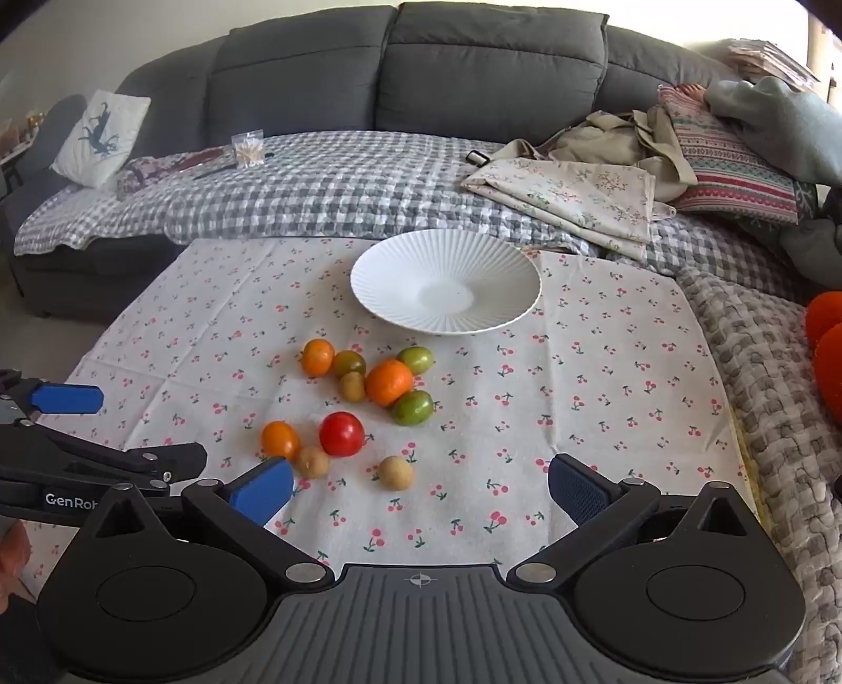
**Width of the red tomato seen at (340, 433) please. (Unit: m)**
0.036 m

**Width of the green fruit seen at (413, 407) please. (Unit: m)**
0.037 m

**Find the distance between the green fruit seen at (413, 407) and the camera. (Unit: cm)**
32.5 cm

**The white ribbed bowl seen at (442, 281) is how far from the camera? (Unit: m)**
0.481 m

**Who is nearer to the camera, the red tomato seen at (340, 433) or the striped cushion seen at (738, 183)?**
The red tomato

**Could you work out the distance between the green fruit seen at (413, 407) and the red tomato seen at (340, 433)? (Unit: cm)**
6.5 cm

